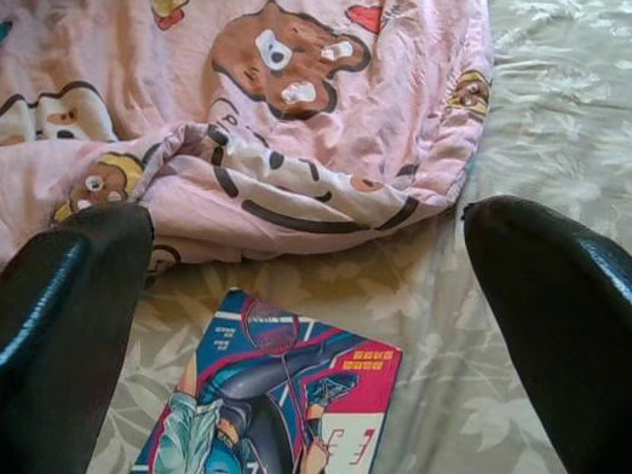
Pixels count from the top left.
I want to know how far pixel [447, 470] is from the camera. Use centimeters. Tell me briefly. It's roughly 29.9 centimetres from the lens.
What distance separates pixel [523, 121] from pixel [447, 470] in centimeters? Tell me briefly. ~34.6 centimetres
How far is it from pixel [567, 92] over to pixel [196, 190] in centimeters? Tell me briefly. ~40.9 centimetres
